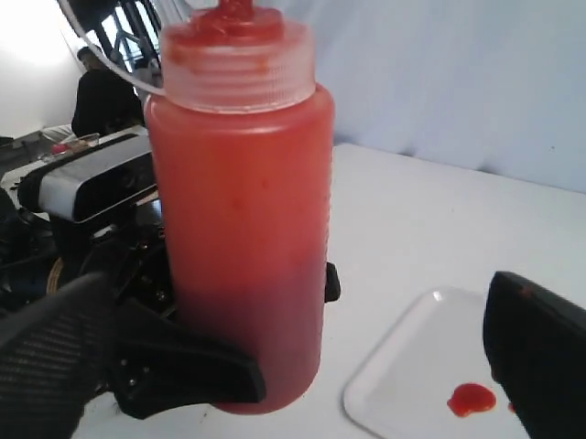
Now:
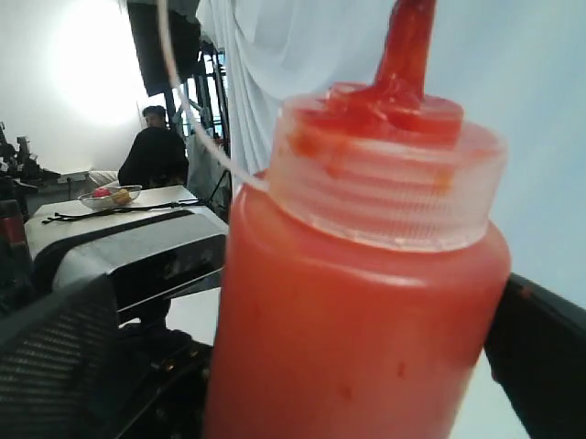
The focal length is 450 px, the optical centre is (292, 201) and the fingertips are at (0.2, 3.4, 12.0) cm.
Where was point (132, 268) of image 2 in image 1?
[95, 181]
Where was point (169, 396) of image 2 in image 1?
[149, 267]
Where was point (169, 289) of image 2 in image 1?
[132, 195]
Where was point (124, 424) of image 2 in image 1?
[121, 286]
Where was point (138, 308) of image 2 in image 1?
[111, 213]
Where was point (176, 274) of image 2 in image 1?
[134, 183]
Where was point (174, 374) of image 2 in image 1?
[149, 251]
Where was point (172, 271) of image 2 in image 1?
[130, 180]
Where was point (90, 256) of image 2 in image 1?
[60, 176]
